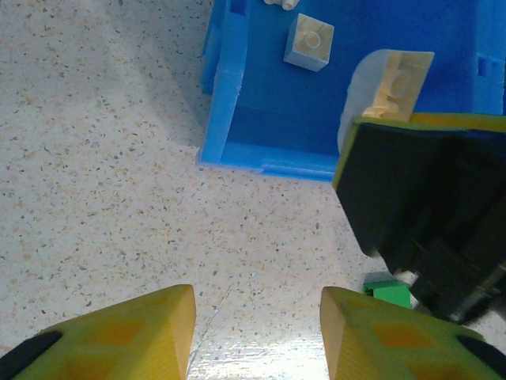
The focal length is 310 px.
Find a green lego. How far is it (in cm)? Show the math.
Position in the image: (394, 290)
Edges: (367, 283), (410, 296)
Apparent size = sqrt((410 - 367)**2 + (296 - 283)**2) = 45 px
Real size ~ 3.9 cm
Distance = focal length * real size / apparent size = 310 * 3.9 / 45 = 26.9 cm
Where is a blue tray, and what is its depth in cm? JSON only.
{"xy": [277, 110], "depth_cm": 25.5}
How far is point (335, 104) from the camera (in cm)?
26.9
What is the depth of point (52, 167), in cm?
21.3
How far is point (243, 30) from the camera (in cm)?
13.5
